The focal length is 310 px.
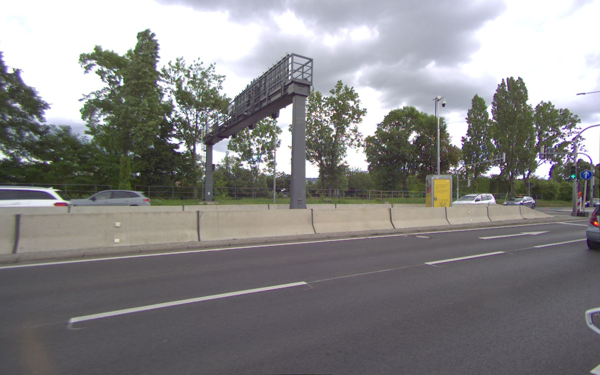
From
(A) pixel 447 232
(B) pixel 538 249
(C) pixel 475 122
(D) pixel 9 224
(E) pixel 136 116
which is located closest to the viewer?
(D) pixel 9 224

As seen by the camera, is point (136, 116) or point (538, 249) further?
point (136, 116)

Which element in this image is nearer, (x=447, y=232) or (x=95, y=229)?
(x=95, y=229)

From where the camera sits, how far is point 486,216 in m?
15.3

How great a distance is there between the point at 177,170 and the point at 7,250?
29.1 meters

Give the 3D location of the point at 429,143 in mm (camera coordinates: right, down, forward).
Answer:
(18544, -6402, 44707)

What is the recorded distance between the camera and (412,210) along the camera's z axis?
12.4 metres

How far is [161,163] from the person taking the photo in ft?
95.9

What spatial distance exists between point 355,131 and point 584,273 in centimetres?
3802

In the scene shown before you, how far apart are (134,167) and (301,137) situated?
863 inches

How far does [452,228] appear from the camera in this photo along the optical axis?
1189cm

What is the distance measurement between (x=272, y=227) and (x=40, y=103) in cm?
2832

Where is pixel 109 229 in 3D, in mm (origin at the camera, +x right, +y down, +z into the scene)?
(-4371, 861, 6965)

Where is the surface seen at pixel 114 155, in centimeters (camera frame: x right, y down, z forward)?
(-1688, -296, 2769)

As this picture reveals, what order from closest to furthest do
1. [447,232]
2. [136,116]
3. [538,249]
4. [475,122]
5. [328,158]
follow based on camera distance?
[538,249], [447,232], [136,116], [328,158], [475,122]

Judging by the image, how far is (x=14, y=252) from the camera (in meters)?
5.99

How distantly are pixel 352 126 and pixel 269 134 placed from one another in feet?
42.6

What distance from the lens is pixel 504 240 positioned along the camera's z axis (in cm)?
936

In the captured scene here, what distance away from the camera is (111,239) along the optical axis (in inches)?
272

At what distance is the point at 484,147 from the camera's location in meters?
45.9

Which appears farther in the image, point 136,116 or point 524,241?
point 136,116

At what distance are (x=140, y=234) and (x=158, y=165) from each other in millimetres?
24442

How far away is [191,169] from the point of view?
33.8m
